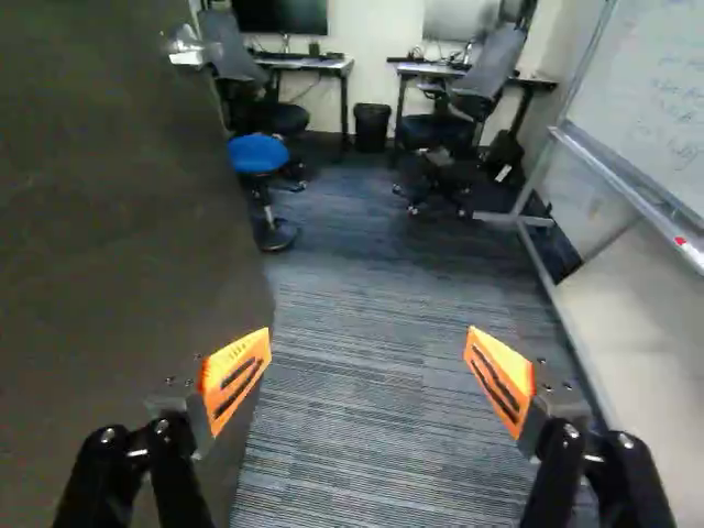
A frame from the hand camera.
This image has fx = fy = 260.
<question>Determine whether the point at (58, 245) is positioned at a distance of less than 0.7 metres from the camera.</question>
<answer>Yes.</answer>
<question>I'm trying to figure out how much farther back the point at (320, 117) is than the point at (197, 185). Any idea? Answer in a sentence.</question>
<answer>From the viewpoint, the point at (320, 117) is farther than the point at (197, 185) by approximately 2.245 metres.</answer>
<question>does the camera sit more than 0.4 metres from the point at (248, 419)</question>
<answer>Yes.</answer>
